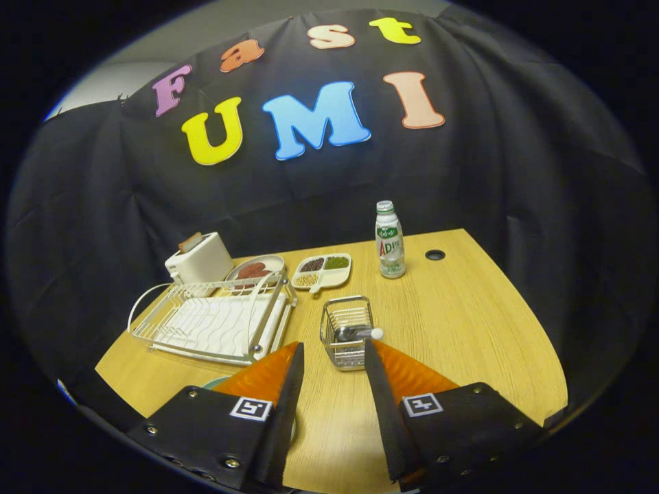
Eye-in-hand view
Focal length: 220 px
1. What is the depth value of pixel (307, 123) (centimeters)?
68.4 cm.
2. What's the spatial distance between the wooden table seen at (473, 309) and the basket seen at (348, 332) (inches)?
9.7 in.
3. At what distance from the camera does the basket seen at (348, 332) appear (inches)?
14.3 in.
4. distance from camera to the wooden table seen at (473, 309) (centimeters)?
35.2 cm.
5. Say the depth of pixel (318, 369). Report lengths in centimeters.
31.6 cm.
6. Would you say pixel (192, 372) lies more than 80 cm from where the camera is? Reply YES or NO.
NO.
